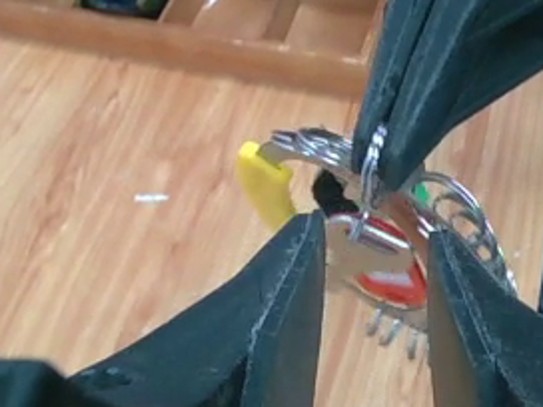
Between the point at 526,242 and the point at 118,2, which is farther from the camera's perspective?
the point at 118,2

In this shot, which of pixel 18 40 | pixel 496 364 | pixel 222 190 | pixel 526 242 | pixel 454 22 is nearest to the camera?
pixel 496 364

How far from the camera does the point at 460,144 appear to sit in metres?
0.586

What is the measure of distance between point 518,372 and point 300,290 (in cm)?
4.1

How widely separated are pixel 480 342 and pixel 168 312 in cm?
48.7

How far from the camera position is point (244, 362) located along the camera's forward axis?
0.084 metres

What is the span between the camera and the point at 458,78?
0.589ft

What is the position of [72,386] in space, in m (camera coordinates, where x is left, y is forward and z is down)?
(0.010, 0.044, 0.010)

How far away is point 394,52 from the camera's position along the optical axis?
0.562 feet

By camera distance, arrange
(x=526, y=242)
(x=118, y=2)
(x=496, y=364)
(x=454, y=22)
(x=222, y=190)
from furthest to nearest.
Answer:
(x=118, y=2) → (x=222, y=190) → (x=526, y=242) → (x=454, y=22) → (x=496, y=364)

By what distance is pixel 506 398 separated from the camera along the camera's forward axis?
7.0cm

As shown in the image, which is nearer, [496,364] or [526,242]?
[496,364]

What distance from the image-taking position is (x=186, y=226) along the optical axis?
0.593 metres

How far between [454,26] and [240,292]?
3.53 inches

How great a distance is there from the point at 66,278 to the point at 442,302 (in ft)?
1.675

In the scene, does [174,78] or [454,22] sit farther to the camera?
[174,78]

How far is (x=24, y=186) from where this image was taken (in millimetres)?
637

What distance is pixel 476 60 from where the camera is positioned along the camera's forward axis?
19.0 centimetres

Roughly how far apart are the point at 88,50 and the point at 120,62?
0.032 meters

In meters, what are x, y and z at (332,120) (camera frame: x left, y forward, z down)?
(-0.049, 0.617, -0.066)

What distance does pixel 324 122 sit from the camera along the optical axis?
617mm

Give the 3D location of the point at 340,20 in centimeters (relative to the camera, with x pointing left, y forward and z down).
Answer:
(-6.0, 66.1, -15.7)
